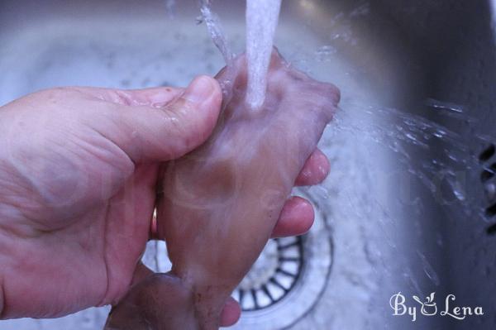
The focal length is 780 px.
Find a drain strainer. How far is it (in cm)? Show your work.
Location: (272, 275)
Edge pixels: (243, 310), (302, 237)
Span in pixels = √((302 − 243)² + (310 − 237)²) = 94 px
Physical span ≈ 6.5 cm
Distance from the camera = focal length × physical span / span in pixels = 780 × 6.5 / 94 = 53.9 cm
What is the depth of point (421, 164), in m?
0.559
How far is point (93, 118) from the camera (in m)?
0.421
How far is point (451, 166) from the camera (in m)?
0.539
